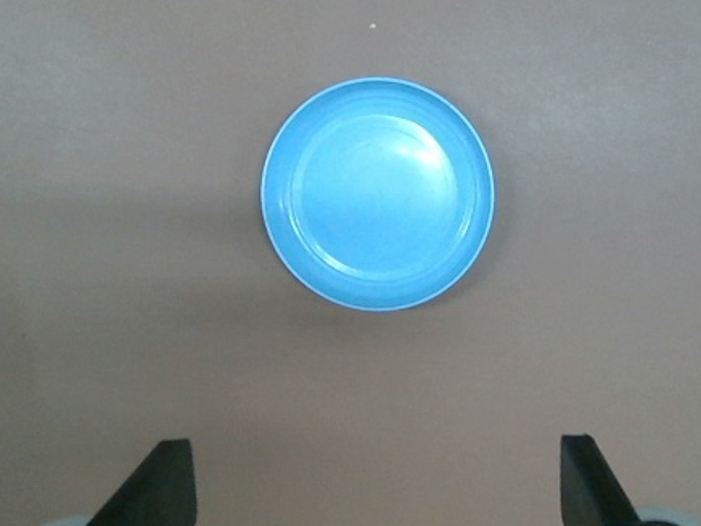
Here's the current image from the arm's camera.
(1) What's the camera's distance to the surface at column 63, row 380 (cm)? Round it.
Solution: ~61 centimetres
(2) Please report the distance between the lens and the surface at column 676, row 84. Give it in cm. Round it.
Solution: ~49 centimetres
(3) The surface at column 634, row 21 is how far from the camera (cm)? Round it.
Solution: ~49 centimetres
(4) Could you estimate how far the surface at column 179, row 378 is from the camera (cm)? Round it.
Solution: ~60 centimetres
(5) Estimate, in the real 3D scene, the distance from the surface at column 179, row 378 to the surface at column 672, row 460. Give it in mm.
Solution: ~456 millimetres
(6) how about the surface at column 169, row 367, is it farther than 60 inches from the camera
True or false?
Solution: False
